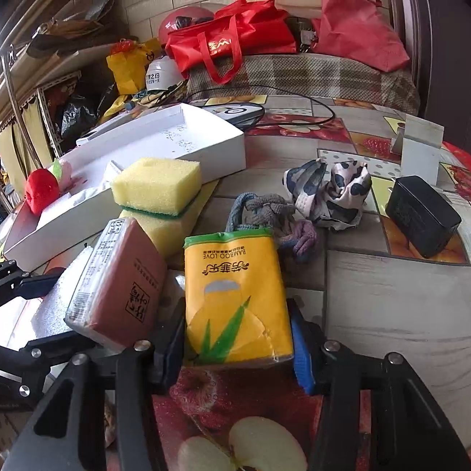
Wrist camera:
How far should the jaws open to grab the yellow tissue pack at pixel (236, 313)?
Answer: 4.7 cm.
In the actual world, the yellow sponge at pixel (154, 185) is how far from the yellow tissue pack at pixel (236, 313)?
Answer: 9.7 cm.
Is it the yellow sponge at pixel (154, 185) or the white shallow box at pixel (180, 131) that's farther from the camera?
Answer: The white shallow box.
